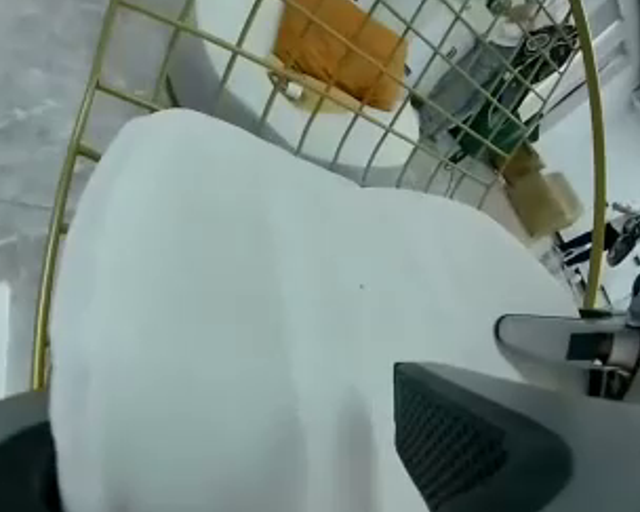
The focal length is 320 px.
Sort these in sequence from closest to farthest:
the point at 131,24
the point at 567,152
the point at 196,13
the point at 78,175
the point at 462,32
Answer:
the point at 78,175 < the point at 196,13 < the point at 131,24 < the point at 462,32 < the point at 567,152

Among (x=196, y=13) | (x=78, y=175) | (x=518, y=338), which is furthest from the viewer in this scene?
(x=196, y=13)

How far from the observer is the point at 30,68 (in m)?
0.508

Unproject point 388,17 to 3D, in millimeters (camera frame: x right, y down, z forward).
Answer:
(537, -1673, 1903)

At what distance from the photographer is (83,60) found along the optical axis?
2.052ft

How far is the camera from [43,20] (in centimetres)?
56.8

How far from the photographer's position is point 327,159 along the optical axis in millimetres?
818

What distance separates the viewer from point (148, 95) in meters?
0.735

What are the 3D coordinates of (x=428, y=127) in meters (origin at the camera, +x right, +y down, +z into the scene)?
(0.850, -0.964, 2.286)

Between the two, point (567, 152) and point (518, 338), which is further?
point (567, 152)

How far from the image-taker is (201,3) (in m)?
0.633

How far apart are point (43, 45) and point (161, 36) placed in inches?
16.97

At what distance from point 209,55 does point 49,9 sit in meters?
0.632

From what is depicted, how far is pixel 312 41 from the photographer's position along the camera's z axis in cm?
91.5

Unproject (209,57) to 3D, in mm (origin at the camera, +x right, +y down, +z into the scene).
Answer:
(-256, -472, 639)

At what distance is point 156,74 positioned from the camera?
0.790 m

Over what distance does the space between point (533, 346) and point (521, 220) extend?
3805 mm

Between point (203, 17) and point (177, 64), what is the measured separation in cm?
14.2

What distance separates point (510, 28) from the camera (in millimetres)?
1640

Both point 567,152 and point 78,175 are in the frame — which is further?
point 567,152

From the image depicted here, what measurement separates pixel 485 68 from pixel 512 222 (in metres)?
1.586

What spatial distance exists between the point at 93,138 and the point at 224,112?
0.323 metres
